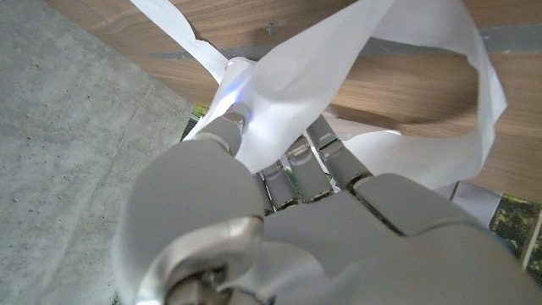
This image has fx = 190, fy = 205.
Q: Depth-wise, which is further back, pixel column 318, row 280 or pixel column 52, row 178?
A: Pixel column 52, row 178
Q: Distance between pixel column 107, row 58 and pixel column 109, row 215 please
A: 49.1 cm
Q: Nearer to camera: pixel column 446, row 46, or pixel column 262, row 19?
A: Pixel column 446, row 46
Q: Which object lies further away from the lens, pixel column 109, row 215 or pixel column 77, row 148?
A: Pixel column 109, row 215
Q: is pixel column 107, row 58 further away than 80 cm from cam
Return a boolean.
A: False
